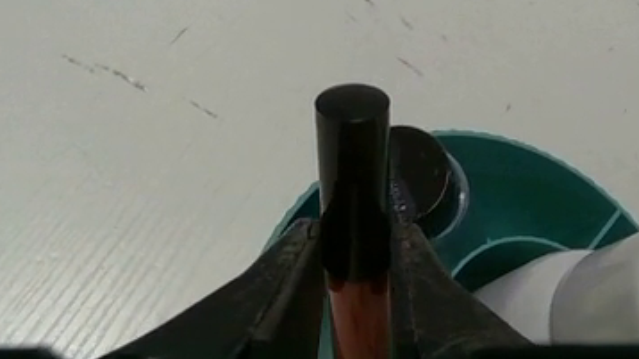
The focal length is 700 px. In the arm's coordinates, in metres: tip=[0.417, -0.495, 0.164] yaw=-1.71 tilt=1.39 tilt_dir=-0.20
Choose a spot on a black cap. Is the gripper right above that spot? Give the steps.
Black cap: pixel (352, 115)
Spot straight below the gripper: (355, 237)
Offset right in the picture ≈ -0.011 m
Offset up in the picture ≈ 0.009 m
Picture right, in the arm's axes = (cos(yaw), sin(yaw)) = (cos(-1.71), sin(-1.71)) = (-0.139, -0.990)
Picture up, in the arm's axes = (-sin(yaw), cos(yaw)) = (0.990, -0.139)
Move = offset right * picture right + offset up * picture up = -0.011 * (-0.139, -0.990) + 0.009 * (0.990, -0.139) = (0.010, 0.010) m
New position = tip + move = (0.417, -0.495) + (0.010, 0.010) = (0.427, -0.485) m
Distance to move = sqrt(0.010^2 + 0.010^2) = 0.014 m
Lined up (within 0.02 m)? 0.014 < 0.02, so yes
